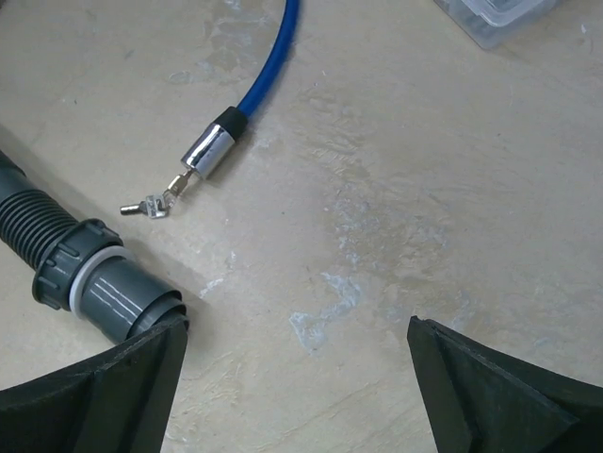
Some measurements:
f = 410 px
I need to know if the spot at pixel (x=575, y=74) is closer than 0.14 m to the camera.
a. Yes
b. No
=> b. No
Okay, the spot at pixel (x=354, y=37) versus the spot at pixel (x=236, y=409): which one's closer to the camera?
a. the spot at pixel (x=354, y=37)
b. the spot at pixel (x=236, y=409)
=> b. the spot at pixel (x=236, y=409)
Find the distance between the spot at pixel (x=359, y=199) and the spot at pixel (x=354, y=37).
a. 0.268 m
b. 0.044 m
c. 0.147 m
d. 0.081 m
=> c. 0.147 m
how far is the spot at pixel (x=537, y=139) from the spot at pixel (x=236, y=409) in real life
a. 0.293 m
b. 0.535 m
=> a. 0.293 m
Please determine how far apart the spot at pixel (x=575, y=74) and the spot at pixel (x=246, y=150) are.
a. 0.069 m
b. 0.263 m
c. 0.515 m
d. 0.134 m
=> b. 0.263 m
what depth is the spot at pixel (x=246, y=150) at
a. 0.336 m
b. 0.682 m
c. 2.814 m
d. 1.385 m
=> a. 0.336 m
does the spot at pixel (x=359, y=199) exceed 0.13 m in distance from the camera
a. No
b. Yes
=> b. Yes
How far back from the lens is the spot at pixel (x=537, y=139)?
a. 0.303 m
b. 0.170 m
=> a. 0.303 m
